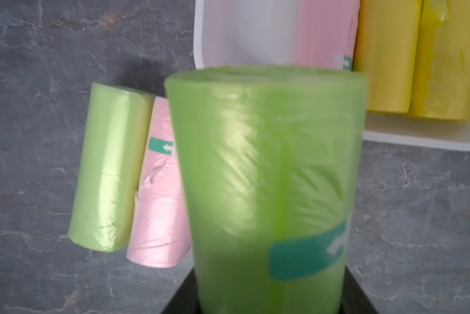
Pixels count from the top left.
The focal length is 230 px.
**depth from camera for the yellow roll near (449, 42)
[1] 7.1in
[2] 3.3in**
1

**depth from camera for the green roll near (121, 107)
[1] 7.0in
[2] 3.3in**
1

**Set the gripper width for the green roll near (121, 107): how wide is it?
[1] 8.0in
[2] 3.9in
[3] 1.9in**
3

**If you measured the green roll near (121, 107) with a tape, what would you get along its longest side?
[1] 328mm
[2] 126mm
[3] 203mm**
2

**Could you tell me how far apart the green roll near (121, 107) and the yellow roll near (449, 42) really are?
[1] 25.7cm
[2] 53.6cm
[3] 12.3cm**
1

